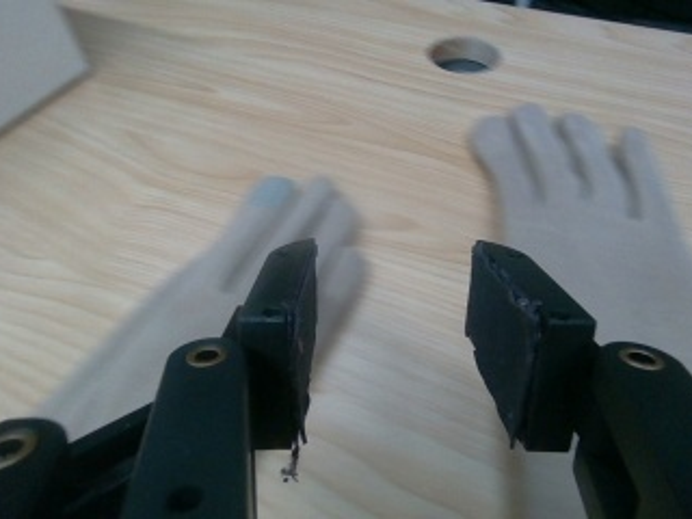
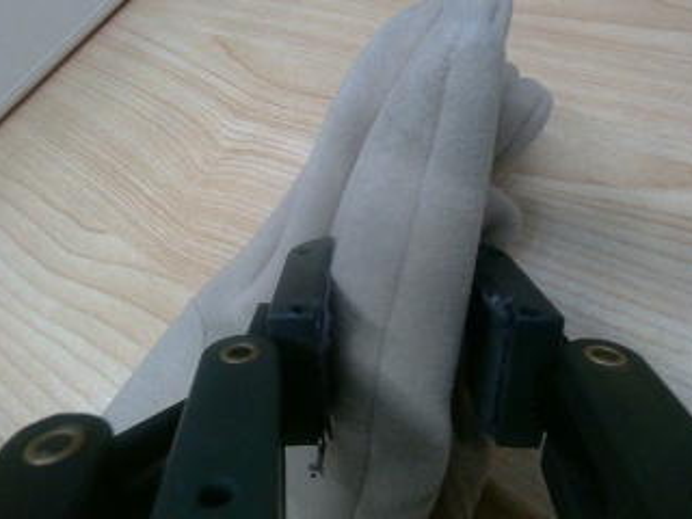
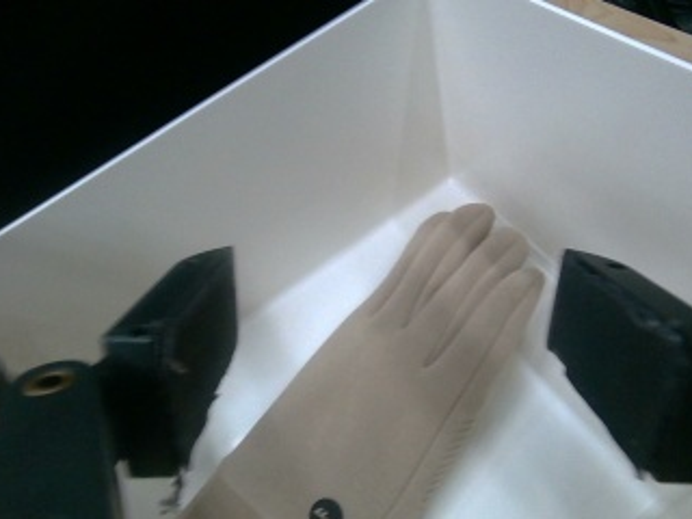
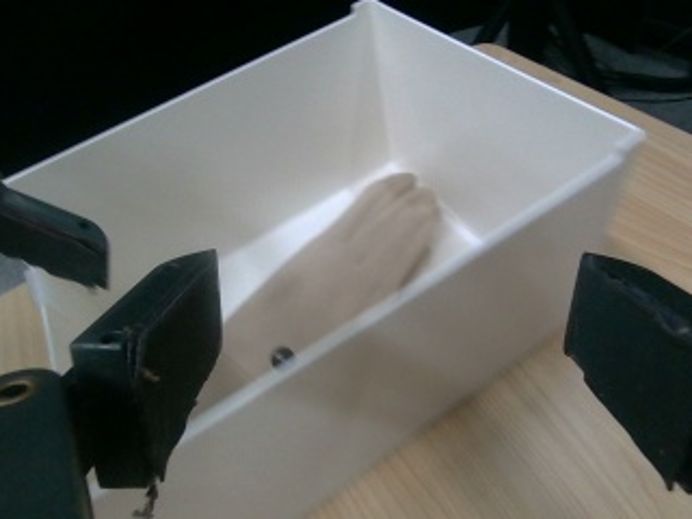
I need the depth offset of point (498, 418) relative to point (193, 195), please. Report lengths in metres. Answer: -0.064 meters
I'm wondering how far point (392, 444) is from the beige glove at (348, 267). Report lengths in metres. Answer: 0.115 meters
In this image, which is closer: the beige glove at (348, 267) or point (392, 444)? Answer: point (392, 444)
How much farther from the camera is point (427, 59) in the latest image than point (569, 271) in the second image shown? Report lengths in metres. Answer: 0.178 meters
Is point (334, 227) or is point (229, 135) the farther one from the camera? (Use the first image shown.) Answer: point (229, 135)
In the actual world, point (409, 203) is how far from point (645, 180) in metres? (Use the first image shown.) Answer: 0.111 meters
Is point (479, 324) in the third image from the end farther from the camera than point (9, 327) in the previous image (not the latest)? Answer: no
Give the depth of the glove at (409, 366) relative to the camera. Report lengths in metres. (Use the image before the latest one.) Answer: 0.219 meters
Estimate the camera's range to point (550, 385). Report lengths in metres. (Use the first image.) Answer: 0.075 meters
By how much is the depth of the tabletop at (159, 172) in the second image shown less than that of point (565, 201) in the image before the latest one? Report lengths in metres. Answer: 0.042 meters
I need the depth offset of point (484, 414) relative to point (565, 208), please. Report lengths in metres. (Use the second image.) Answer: -0.048 meters
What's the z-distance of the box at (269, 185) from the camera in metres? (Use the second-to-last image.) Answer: 0.239 meters
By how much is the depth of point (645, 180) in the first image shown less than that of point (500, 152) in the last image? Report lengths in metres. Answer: 0.058 meters
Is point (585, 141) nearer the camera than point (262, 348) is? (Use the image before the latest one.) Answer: yes
